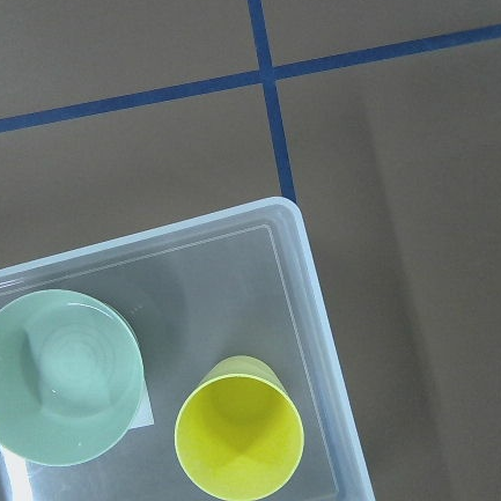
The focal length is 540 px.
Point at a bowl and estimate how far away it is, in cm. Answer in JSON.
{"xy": [57, 376], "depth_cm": 40.3}
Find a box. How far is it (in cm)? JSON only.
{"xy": [303, 256], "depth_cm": 32.0}
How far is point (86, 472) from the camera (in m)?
0.409
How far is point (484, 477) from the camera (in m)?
0.397
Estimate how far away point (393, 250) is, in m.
0.398
